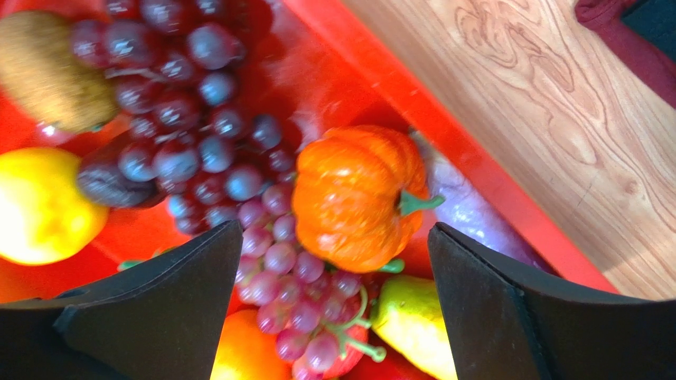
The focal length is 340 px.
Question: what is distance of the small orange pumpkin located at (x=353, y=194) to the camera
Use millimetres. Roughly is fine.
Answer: around 158 mm

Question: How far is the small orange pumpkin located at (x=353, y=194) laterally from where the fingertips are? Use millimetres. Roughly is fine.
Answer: 10 mm to the right

